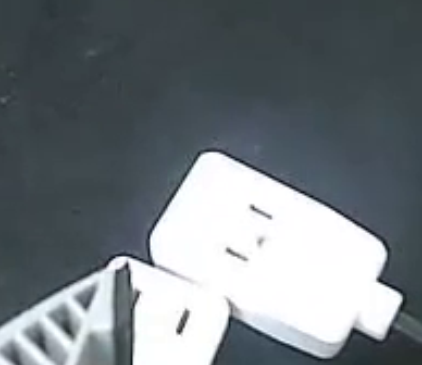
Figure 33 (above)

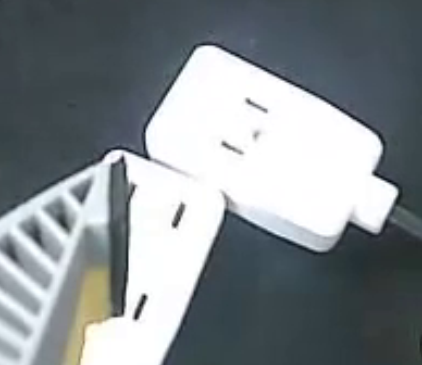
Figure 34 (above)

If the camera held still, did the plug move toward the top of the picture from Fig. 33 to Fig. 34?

yes

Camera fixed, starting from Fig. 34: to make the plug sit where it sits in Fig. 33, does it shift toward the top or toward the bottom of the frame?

toward the bottom

